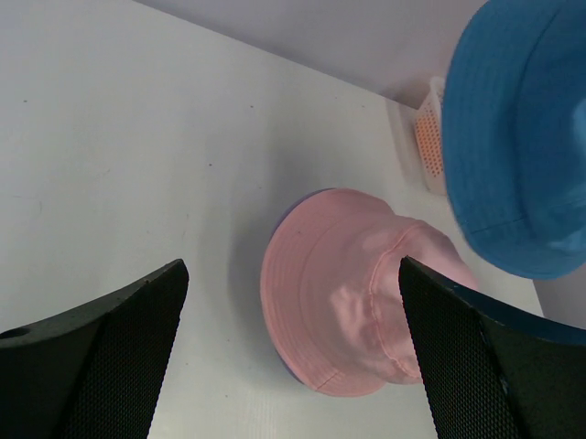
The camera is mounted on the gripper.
To make the blue hat at (514, 114) bump the pink brim by a sideways shove, should the shove go rightward or leftward, as the camera sees it?
Options: leftward | rightward
leftward
A point one quarter of the way from the blue hat at (514, 114) toward the pink brim lies on which side of the blue hat at (514, 114), left or right?
Options: right | left
left
Is the claim 'the blue hat at (514, 114) is nearer the camera than the pink brim' false?
Options: yes | no
no
Starting at the camera, which would the arm touch after the shorter straight move, the pink brim or the blue hat at (514, 114)?
Options: the blue hat | the pink brim
the blue hat
